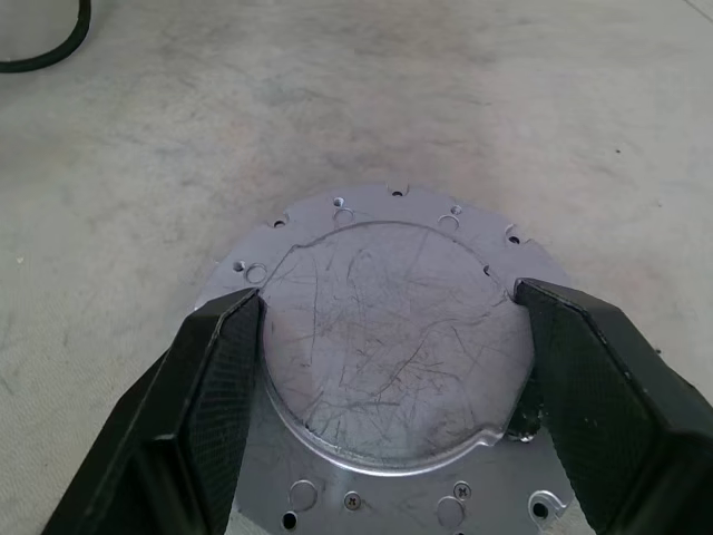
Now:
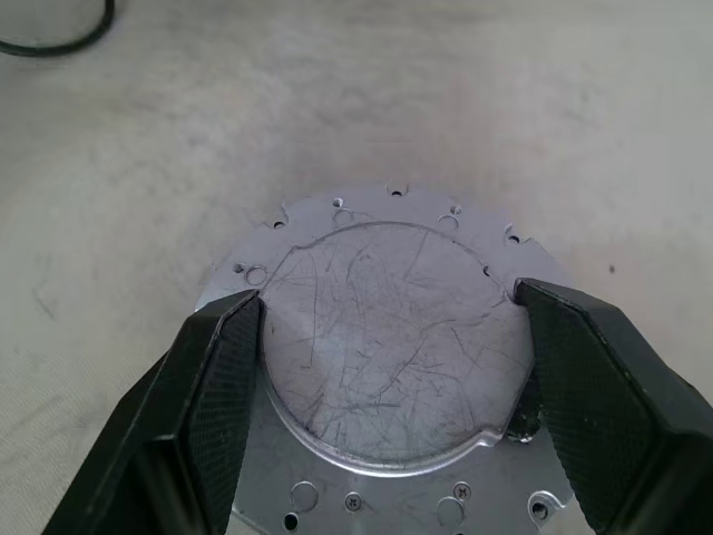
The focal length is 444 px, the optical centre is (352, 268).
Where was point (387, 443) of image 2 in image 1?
moved
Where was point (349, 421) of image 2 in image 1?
moved
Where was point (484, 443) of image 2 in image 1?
moved
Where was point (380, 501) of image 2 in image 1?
moved
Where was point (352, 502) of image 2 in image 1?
moved
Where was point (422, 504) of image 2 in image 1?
moved
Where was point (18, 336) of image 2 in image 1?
out of view
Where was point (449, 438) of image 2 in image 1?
moved
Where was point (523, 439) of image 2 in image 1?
moved
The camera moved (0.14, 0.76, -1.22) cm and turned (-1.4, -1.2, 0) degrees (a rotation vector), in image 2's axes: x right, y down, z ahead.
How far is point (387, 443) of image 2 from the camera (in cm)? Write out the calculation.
Match in image 1: it moved, so can't triangulate
Depth: about 8.5 cm
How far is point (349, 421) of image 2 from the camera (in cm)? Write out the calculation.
Match in image 1: it moved, so can't triangulate
Depth: about 8.7 cm
